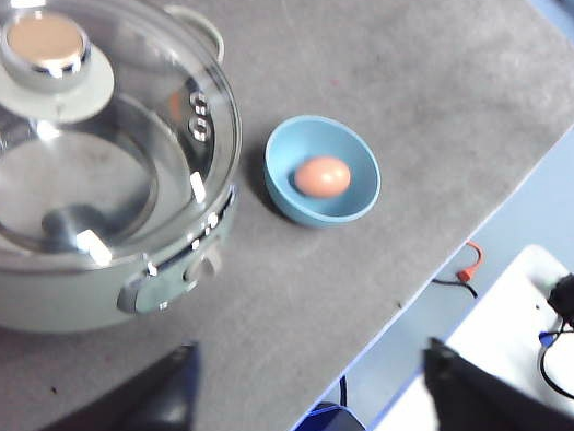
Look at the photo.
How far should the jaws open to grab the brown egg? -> 0.054 metres
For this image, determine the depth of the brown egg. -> 0.481 metres
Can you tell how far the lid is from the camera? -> 0.442 metres
